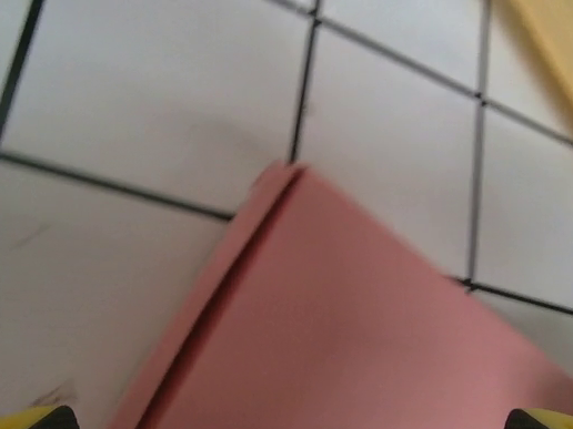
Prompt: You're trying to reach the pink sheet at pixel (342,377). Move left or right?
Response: Right.

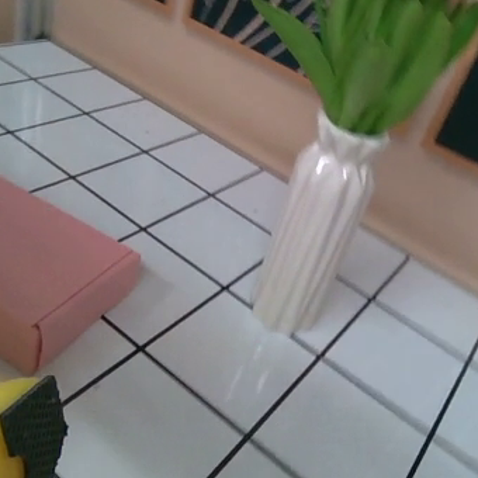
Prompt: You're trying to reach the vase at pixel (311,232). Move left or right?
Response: Right.

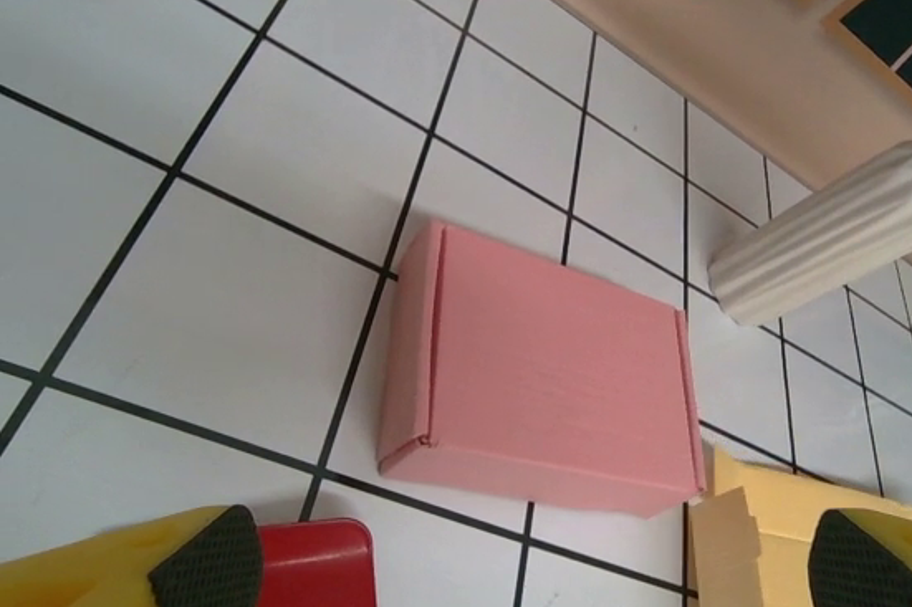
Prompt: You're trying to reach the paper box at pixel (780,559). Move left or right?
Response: Right.

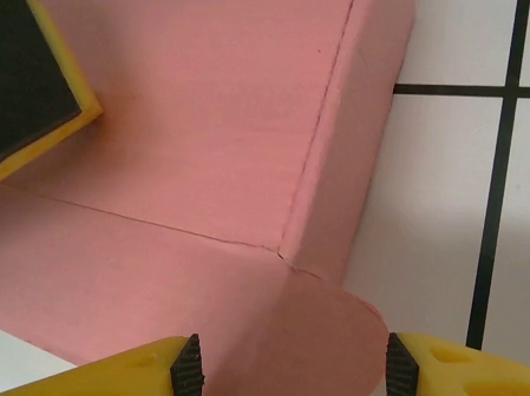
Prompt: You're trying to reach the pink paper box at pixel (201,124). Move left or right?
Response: Left.

